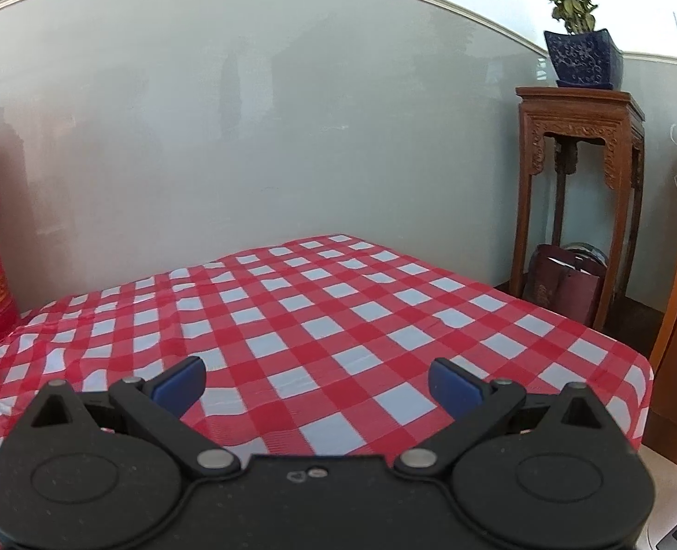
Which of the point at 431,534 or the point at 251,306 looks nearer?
the point at 431,534

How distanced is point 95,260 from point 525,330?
1.893 ft

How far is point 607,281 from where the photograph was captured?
61.3cm

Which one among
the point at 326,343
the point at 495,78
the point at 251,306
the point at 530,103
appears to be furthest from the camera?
the point at 495,78

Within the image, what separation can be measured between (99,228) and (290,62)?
42.0 centimetres

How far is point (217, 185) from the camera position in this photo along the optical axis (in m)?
0.514

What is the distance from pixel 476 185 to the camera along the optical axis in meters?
0.822

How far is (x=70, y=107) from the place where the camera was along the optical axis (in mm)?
352

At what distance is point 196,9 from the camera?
40.2cm

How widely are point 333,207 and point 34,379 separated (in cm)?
54.6

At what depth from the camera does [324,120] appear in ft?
1.887

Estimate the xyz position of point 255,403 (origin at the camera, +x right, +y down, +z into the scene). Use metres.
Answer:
(-0.057, 0.089, 0.223)

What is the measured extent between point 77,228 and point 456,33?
914 millimetres

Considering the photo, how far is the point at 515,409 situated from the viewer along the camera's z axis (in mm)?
75

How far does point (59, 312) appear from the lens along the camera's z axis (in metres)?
0.357

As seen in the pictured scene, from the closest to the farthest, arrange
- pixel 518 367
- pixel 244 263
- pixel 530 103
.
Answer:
pixel 518 367
pixel 244 263
pixel 530 103

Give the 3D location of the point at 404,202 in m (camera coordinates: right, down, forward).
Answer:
(0.140, -0.154, 0.713)

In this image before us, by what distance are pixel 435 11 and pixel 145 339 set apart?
878 millimetres

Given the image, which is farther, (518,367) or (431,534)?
(518,367)

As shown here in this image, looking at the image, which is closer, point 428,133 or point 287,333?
point 287,333

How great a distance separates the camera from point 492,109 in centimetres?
78.9

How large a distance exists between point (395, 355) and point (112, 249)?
1.462ft

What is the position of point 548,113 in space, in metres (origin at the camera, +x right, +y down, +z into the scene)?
(0.506, -0.384, 0.643)
